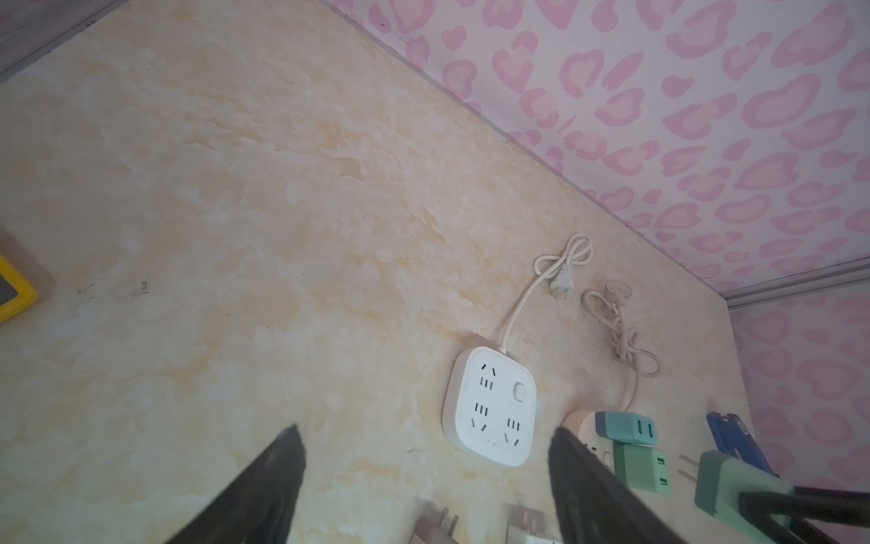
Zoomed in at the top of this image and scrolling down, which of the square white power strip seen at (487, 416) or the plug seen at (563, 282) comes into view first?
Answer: The plug.
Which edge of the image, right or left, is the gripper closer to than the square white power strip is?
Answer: Left.
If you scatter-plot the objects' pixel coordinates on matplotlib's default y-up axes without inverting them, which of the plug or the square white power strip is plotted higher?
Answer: The square white power strip.
